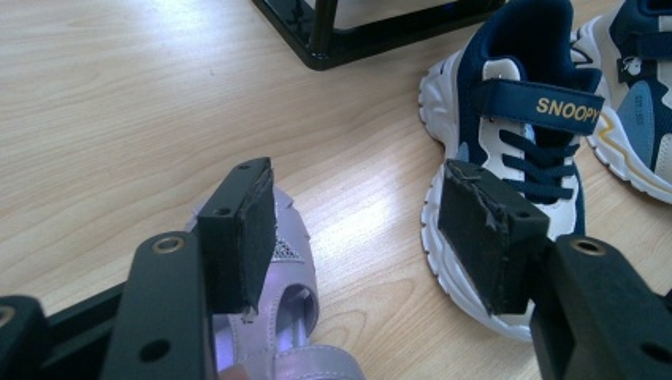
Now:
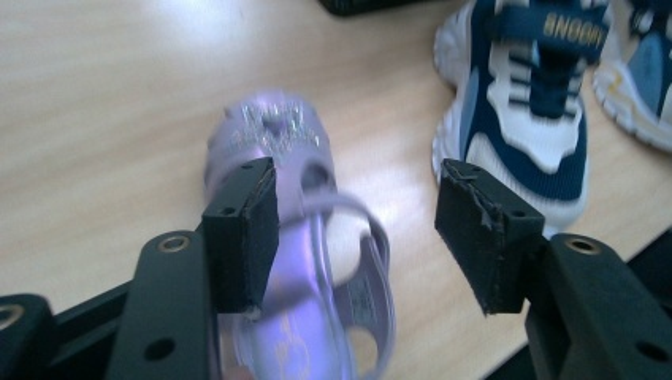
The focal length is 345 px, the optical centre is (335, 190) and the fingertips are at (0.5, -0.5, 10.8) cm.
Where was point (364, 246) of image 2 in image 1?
out of view
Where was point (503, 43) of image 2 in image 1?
[492, 122]
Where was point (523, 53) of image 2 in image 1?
[515, 132]
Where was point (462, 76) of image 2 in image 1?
[450, 137]
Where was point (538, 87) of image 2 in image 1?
[531, 169]
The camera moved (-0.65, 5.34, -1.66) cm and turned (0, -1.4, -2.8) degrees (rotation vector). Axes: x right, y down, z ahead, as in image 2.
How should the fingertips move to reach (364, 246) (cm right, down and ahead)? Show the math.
Same point in image 1: out of view, so can't triangulate
Depth ≈ 14.2 cm
Right of the camera = (x − centre x) × depth / focal length = (364 − 335) × 14.2 / 345 = 1.2 cm
Down from the camera = (y − centre y) × depth / focal length = (246 − 190) × 14.2 / 345 = 2.3 cm
From the fingertips = (right, down, depth) − fingertips = (1.2, 2.3, 14.2) − (0.5, -0.5, 10.8) = (0.7, 2.8, 3.4) cm
Between the fingers? no
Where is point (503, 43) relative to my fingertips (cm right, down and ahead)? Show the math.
Same point in image 1: (492, 122)
Lens distortion: small
Corrected for the turn = (492, 122) rotated by (0, 1.4, 2.8) degrees = (505, 129)
Parallax in y = 129 − 43 = 86 px
Pixels from centre = 129 − 190 = -61 px
Depth = (focal length × move down − pixels from centre × move ahead) / parallax = (345 × 5.34 − (-61) × (-1.66)) / 86 = (1842.3 − 101.26) / 86 = 1741.04 / 86 = 20.2 cm
Right of the camera = (x − centre x) × depth / focal length = (503 − 335) × 20.2 / 345 = 9.8 cm
Down from the camera = (y − centre y) × depth / focal length = (43 − 190) × 20.2 / 345 = -8.6 cm
From the fingertips = (right, down, depth) − fingertips = (9.8, -8.6, 20.2) − (0.5, -0.5, 10.8) = (9.3, -8.1, 9.4) cm
Between the fingers? no
